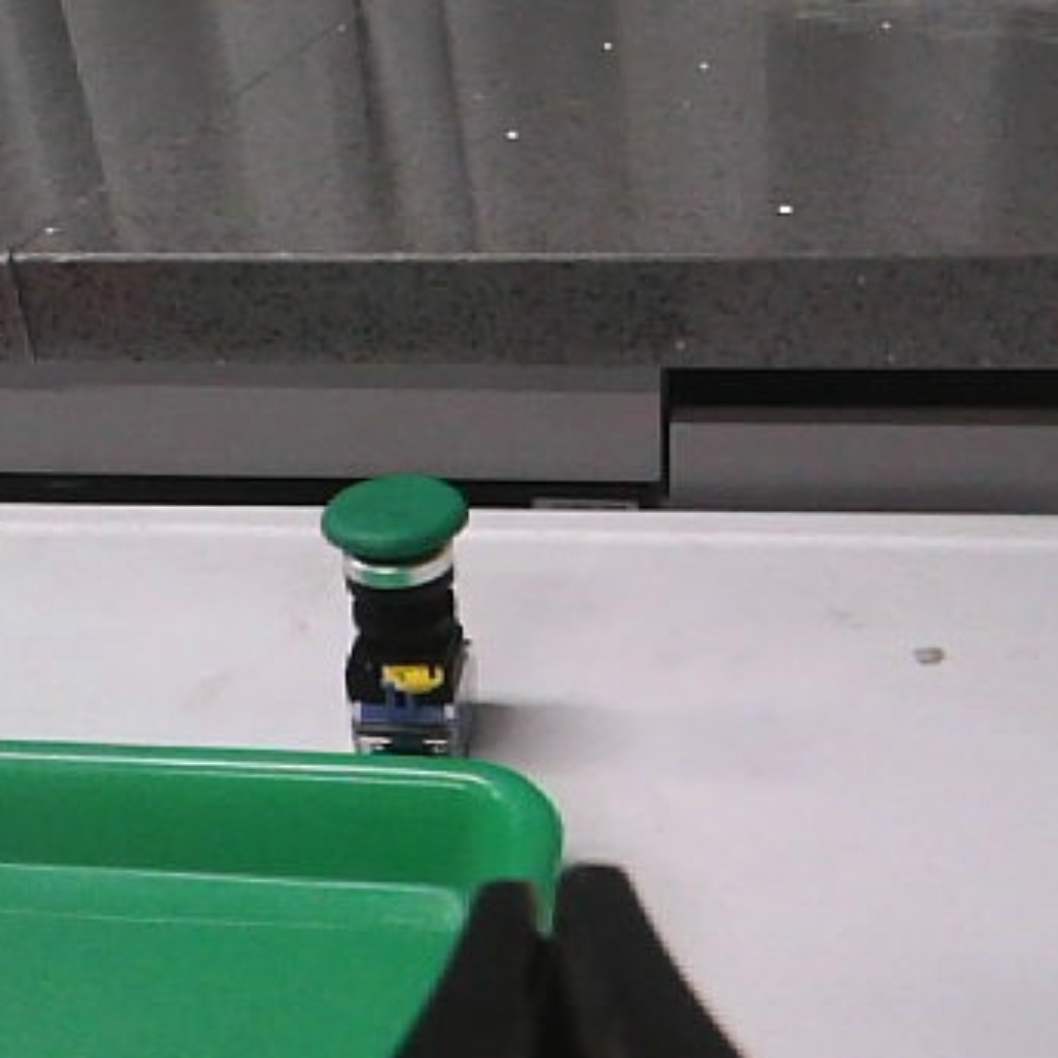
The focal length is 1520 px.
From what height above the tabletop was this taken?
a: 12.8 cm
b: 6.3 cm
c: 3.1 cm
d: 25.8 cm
d

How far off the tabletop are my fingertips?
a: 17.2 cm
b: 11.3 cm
a

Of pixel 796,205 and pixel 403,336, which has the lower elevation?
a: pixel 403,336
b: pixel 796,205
a

